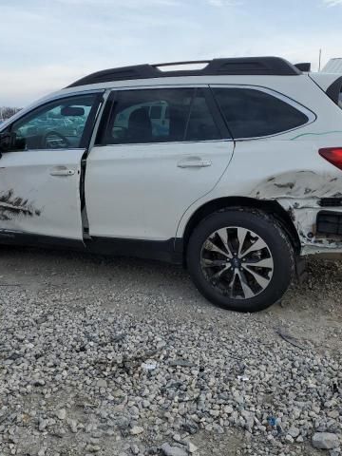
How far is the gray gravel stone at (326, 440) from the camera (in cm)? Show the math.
Opposite edges: (311, 440), (339, 440)
True size: about 14.3 cm
Size in pixels = 339 - 311 = 28 px
Focal length: about 490 px
Distance = focal length * true size / size in pixels = 490 * 14.3 / 28 = 250.2 cm
